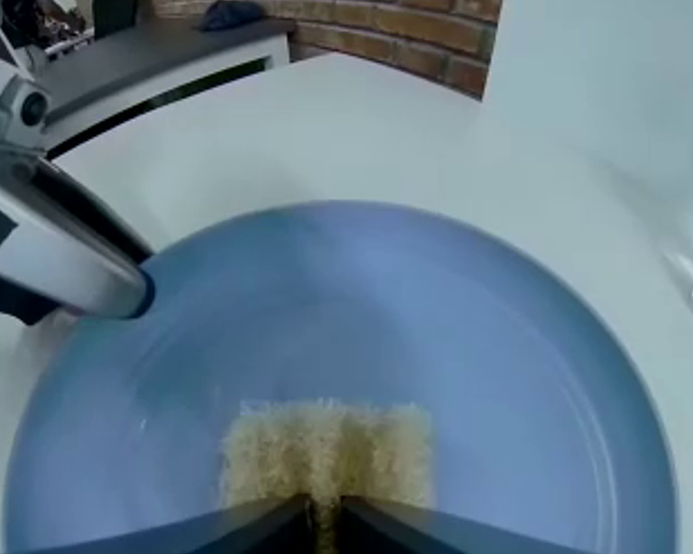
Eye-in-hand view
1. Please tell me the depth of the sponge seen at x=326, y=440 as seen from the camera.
Around 11.3 centimeters.
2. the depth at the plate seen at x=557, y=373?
Around 13.1 centimeters.
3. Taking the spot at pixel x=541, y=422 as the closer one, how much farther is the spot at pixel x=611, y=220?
Around 10.5 centimeters.
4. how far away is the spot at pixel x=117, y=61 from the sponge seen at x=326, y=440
Around 107.5 centimeters.
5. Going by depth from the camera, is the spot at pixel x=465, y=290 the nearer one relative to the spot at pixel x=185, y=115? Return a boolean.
True
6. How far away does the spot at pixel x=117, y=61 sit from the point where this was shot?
Around 73.5 centimeters.
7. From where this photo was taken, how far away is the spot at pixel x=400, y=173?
Around 26.1 centimeters.
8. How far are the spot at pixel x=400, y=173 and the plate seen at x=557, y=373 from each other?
Around 18.4 centimeters.
